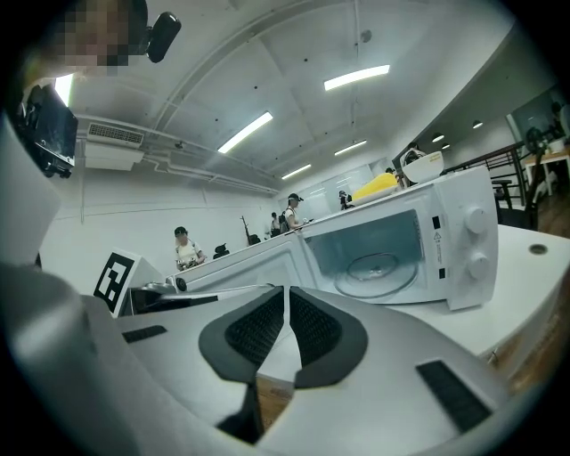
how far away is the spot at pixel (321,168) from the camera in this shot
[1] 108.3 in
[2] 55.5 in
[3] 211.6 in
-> 3
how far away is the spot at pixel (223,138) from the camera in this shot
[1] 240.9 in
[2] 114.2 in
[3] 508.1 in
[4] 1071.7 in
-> 2
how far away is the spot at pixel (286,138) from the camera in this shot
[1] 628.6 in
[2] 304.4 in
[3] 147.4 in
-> 3
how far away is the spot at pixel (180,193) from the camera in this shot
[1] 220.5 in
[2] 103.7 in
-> 2
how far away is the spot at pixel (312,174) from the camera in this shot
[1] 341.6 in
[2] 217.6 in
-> 2
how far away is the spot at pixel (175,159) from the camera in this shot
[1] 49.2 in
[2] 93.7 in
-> 2
